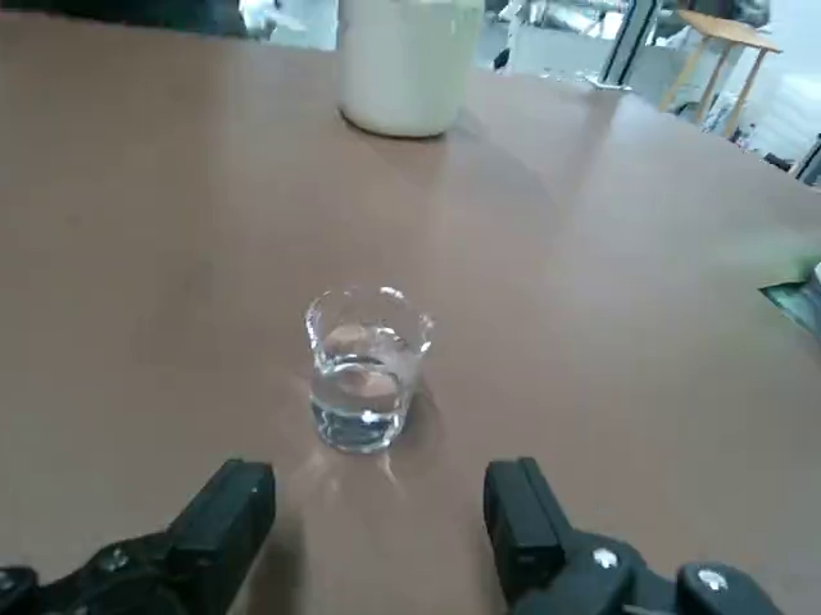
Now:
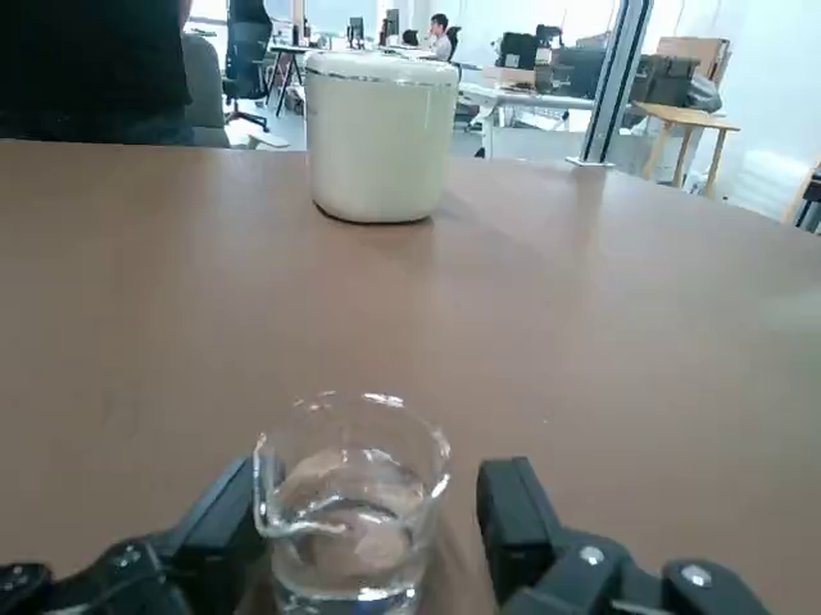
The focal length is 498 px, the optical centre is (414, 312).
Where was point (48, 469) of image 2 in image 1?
[152, 320]
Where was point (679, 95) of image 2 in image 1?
[725, 4]
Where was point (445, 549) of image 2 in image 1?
[434, 397]
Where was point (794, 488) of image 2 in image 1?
[694, 384]
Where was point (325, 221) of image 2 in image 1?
[347, 128]
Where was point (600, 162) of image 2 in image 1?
[619, 84]
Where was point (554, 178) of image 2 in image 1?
[569, 100]
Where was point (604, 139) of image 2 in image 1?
[627, 59]
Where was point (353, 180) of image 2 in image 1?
[377, 93]
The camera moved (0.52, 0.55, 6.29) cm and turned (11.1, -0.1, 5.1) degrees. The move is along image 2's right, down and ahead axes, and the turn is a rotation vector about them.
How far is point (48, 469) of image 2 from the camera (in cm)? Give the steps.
Same point in image 1: (152, 320)
Lens distortion: small
With the camera's turn undone = (152, 320) rotated by (-11.1, 0.1, -5.1) degrees = (152, 442)
Parallax in x = 152 - 48 = 104 px
Pixels from centre = 152 - 414 = -262 px
Depth = (focal length * move right - pixels from centre * move ahead) / parallax = (498 * 0.52 - (-262) * 6.29) / 104 = (258.96 - (-1647.98)) / 104 = 1906.94 / 104 = 18.3 cm
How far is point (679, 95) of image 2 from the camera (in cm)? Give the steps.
Same point in image 1: (725, 4)
Lens distortion: small
With the camera's turn undone = (725, 4) rotated by (-11.1, 0.1, -5.1) degrees = (675, 101)
Parallax in y = 101 - 95 = 6 px, too small to triangulate
Depth by eye: about 291.6 cm
